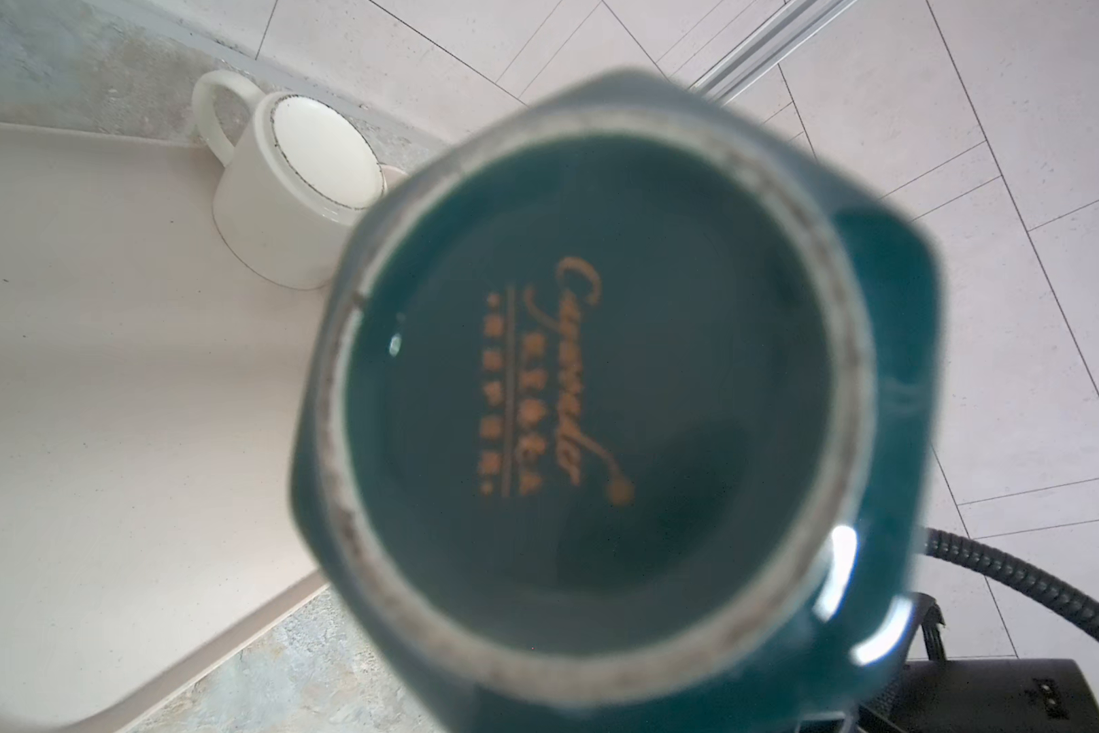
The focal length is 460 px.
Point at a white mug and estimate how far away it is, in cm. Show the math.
Pixel: (302, 178)
Edges: (223, 236), (319, 102)
Span in the image = sqrt((319 - 223)^2 + (236 - 102)^2) = 165 px
Actual span: about 9.9 cm
Depth = focal length * actual span / span in the image = 460 * 9.9 / 165 = 27.6 cm
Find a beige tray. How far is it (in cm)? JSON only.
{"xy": [107, 555], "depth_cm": 21.2}
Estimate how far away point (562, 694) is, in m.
0.068
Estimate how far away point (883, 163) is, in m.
0.509
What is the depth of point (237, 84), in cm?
26.9
